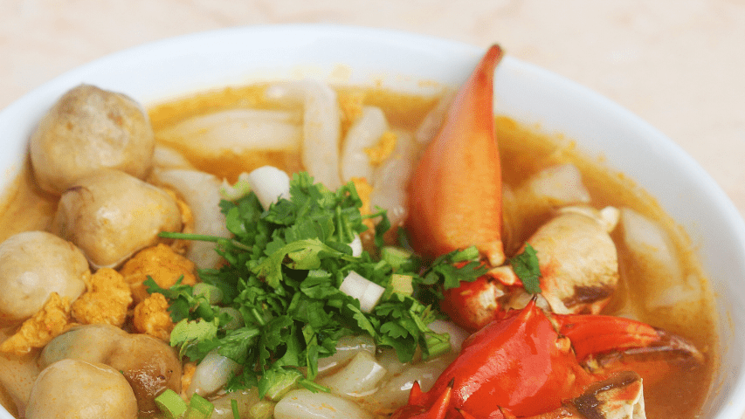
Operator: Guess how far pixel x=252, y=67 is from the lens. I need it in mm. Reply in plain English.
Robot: I'd say 332 millimetres.
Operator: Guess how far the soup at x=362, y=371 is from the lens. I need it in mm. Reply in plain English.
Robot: I'd say 256 millimetres.
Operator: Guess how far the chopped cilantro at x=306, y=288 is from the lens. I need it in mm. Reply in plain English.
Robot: I'd say 253 millimetres.
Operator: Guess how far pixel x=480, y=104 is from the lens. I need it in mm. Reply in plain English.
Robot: I'd say 304 millimetres.
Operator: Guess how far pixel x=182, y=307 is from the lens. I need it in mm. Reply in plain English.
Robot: I'd say 257 millimetres.
